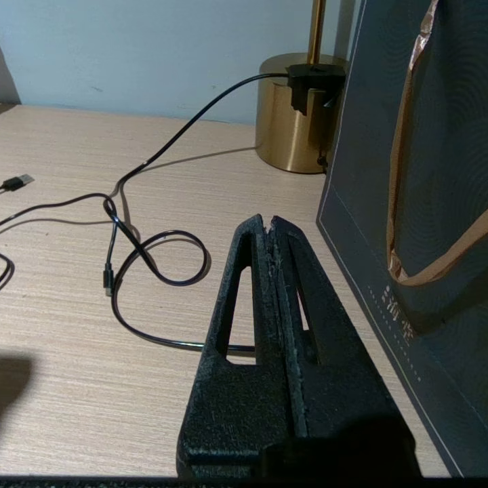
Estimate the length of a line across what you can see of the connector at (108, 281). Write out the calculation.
Actual size ≈ 3.1 cm
Opposite edges: (108, 263), (108, 296)
Size in pixels = 296 - 263 = 33 px
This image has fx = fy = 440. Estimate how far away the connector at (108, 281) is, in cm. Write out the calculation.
Depth = focal length · actual size / size in pixels = 440 · 3.1 / 33 = 41.3 cm
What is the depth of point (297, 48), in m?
0.567
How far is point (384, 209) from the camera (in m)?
0.333
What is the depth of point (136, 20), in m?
0.565
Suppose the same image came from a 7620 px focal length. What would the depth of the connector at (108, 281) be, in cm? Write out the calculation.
Depth = focal length · actual size / size in pixels = 7620 · 3.1 / 33 = 715.8 cm
